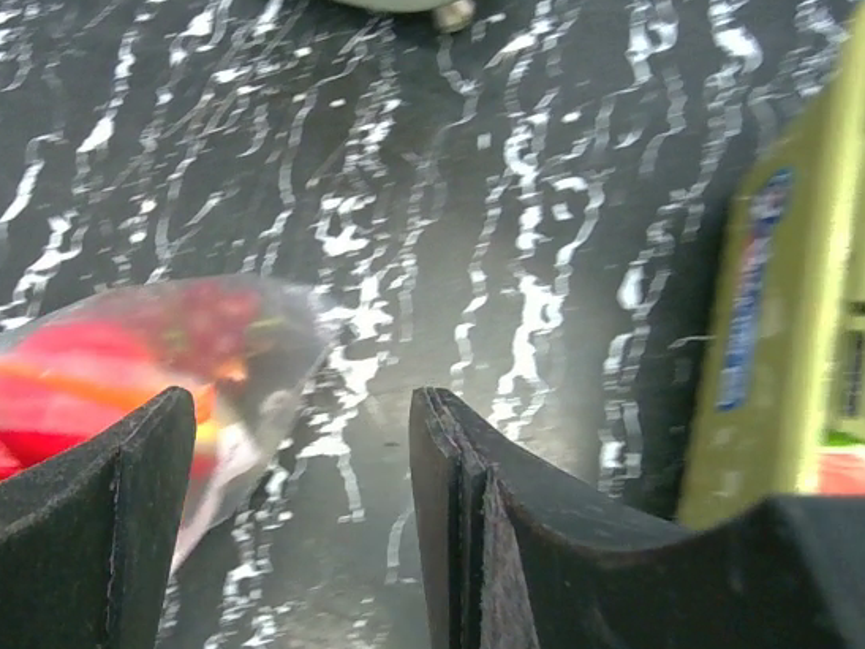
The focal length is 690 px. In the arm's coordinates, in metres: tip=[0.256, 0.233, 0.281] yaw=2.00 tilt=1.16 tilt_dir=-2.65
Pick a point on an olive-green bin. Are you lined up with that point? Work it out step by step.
Olive-green bin: at (805, 299)
Where the gripper would land if lowered vertically: (380, 475)
Error right in the image ≈ 0.169 m
Error up in the image ≈ 0.051 m
Image right, in the arm's axes = (cos(yaw), sin(yaw)) = (cos(2.00), sin(2.00)) = (-0.416, 0.909)
Image up, in the arm's axes = (-sin(yaw), cos(yaw)) = (-0.909, -0.416)
Move = error right * image right + error up * image up = 0.169 * (-0.416, 0.909) + 0.051 * (-0.909, -0.416) = (-0.117, 0.132) m
Goal = tip + move = (0.256, 0.233) + (-0.117, 0.132) = (0.139, 0.365) m
Length of the move = sqrt((-0.117)^2 + 0.132^2) = 0.176 m
Lined up (within 0.02 m)? 0.176 >= 0.02, so no
